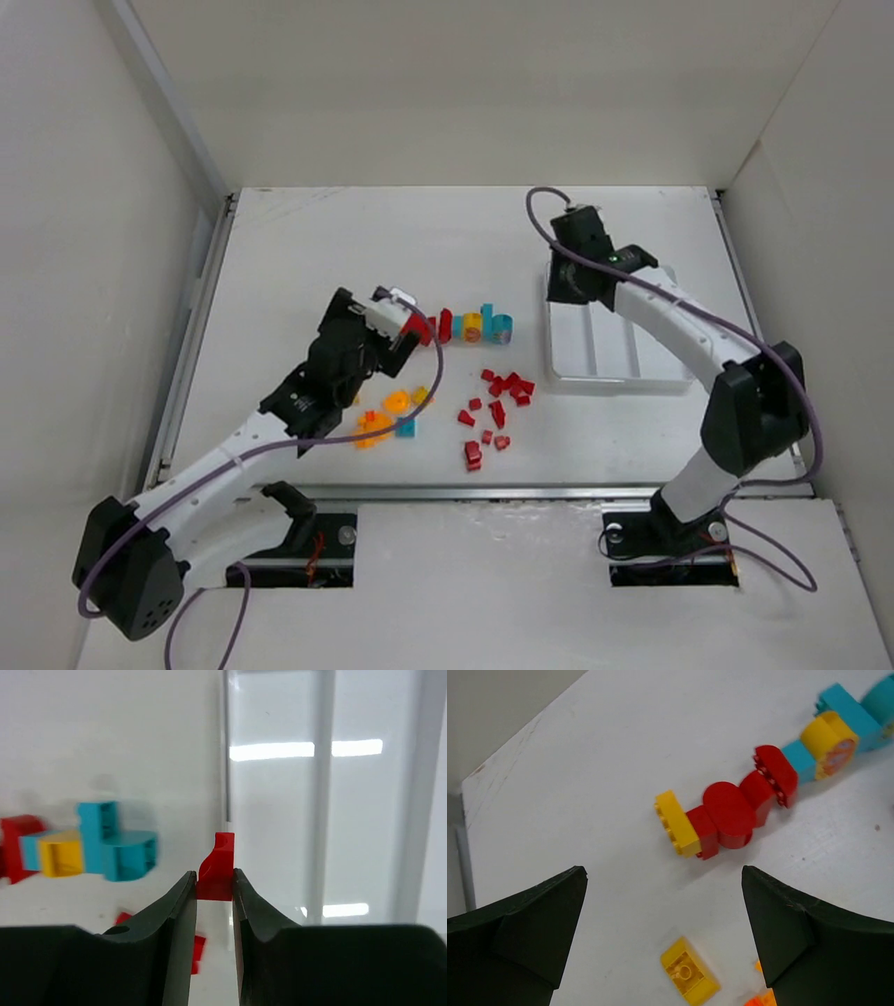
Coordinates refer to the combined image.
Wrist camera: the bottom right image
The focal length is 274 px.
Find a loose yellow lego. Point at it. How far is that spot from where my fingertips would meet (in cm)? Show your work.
Where the fingertips would meet: at (661, 871), depth ≈ 14.9 cm
Loose yellow lego: at (689, 978), depth ≈ 26.6 cm
Ahead = object depth - fingertip depth = 26.6 - 14.9 = 11.7 cm
Right of the fingertips ≈ 2.2 cm
Down from the fingertips ≈ 11.7 cm
Distance = sqrt(ahead^2 + right^2 + down^2) = sqrt(11.7^2 + 2.2^2 + 11.7^2) = 16.7 cm
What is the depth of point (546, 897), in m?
0.105
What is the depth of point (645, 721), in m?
0.406
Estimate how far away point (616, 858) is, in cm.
36.1
